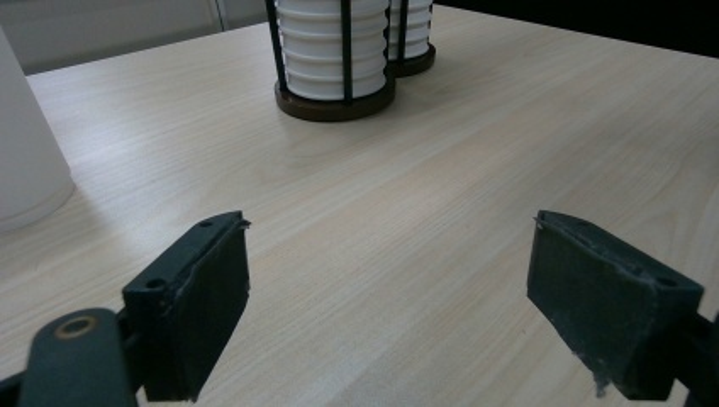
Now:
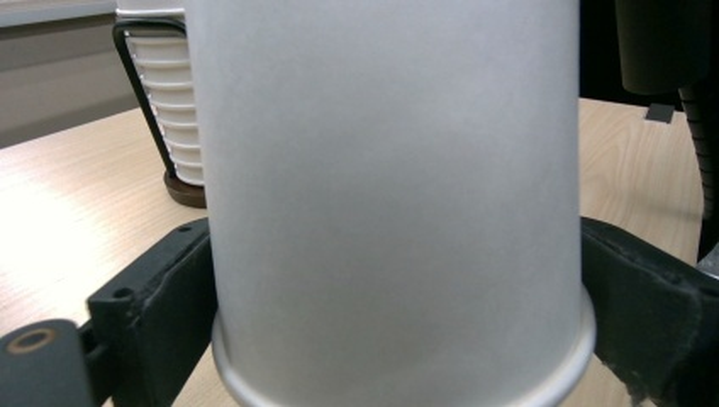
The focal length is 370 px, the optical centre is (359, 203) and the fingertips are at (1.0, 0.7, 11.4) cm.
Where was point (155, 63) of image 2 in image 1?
out of view
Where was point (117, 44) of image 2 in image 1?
out of view
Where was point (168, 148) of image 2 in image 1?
[284, 60]
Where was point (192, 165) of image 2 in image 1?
[312, 78]
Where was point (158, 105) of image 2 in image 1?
[284, 13]
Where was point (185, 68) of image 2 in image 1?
out of view
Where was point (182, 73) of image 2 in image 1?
out of view
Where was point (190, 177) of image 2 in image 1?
[305, 90]
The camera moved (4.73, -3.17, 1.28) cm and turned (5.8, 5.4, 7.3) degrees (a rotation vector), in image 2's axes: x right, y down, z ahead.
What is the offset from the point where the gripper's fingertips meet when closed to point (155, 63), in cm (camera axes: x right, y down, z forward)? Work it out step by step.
In image 1: out of view, so can't triangulate
Depth by eye: about 23.5 cm
Right of the camera: about -13.1 cm
Down from the camera: about -9.0 cm
Offset = (right, down, depth) - fingertips = (-13.1, -9.0, 23.5) - (1.0, 0.7, 11.4) = (-14.1, -9.7, 12.1) cm
Between the fingers? no
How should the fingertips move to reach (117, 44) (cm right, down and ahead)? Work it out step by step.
In image 1: out of view, so can't triangulate
Depth by eye: about 24.2 cm
Right of the camera: about -16.0 cm
Down from the camera: about -10.5 cm
Offset = (right, down, depth) - fingertips = (-16.0, -10.5, 24.2) - (1.0, 0.7, 11.4) = (-17.0, -11.2, 12.8) cm
Between the fingers? no
